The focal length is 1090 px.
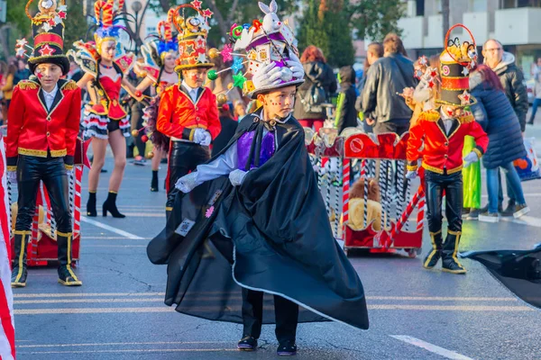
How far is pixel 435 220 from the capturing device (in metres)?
9.57

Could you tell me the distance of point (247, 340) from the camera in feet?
21.6

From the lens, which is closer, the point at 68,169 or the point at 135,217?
the point at 68,169

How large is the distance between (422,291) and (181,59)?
3.42m

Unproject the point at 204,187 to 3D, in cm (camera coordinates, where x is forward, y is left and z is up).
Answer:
(671, 41, -5)

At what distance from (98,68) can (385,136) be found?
12.8ft

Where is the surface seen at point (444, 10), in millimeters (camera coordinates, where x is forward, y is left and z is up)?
(24125, -3868, 3768)

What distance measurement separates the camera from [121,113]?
12477mm

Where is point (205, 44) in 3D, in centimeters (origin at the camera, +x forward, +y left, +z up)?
(1052, 63, 131)

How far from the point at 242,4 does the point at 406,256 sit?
26934 mm

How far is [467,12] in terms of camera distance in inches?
1929

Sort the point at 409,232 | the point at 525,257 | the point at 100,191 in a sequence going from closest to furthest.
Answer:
the point at 525,257, the point at 409,232, the point at 100,191

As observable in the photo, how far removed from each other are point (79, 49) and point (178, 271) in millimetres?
6637

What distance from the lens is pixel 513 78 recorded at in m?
13.7

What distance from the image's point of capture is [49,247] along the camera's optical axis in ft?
30.6

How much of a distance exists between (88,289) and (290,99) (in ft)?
9.09

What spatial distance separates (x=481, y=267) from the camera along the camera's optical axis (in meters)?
9.93

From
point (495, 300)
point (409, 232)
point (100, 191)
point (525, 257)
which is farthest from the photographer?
point (100, 191)

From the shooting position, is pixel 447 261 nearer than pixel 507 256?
No

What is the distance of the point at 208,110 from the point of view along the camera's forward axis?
10.5m

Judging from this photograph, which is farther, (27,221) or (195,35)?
(195,35)

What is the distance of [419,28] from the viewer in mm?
51500

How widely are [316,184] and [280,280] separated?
65 cm
